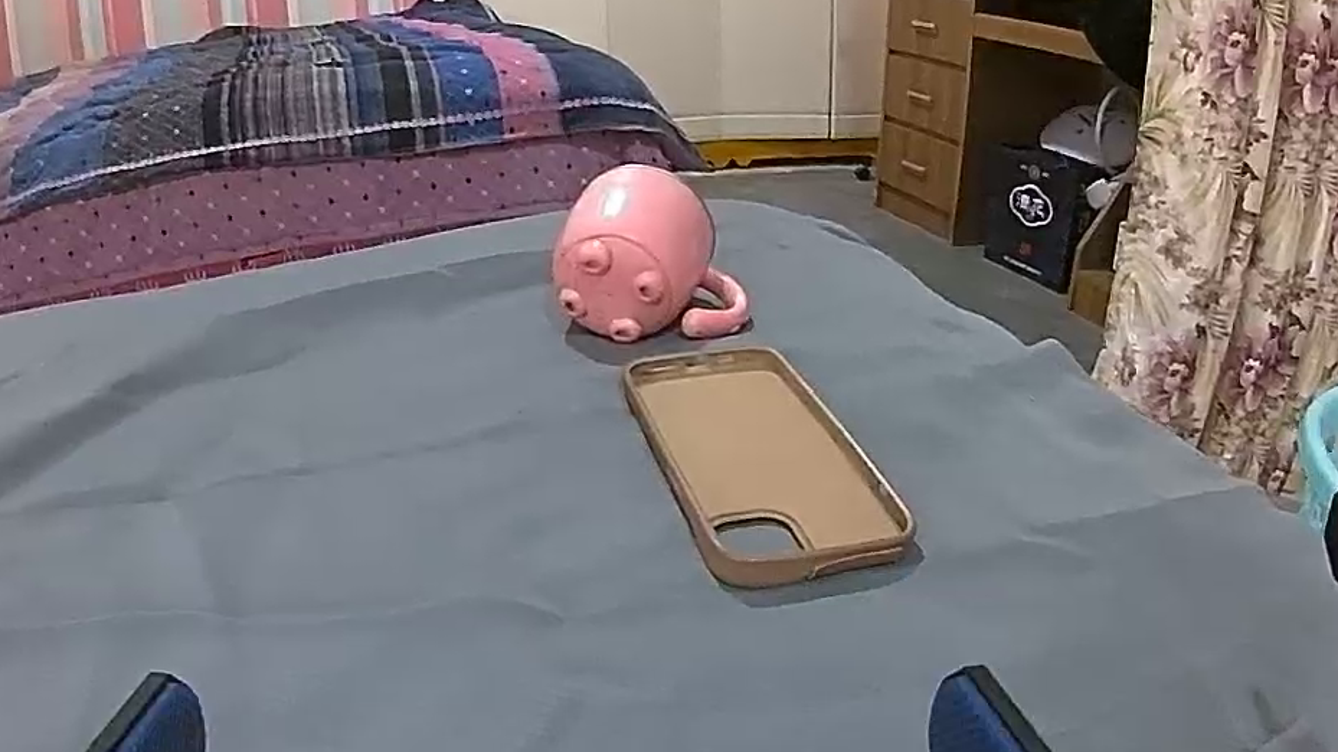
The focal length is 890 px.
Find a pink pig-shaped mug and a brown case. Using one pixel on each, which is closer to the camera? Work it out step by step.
Pink pig-shaped mug: pixel (637, 234), depth ≈ 42.1 cm
Brown case: pixel (742, 435), depth ≈ 35.4 cm
Compare the depths: 35.4 < 42.1
Answer: brown case
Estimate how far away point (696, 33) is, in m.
2.623
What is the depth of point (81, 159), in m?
1.134
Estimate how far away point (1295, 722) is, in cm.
20.0
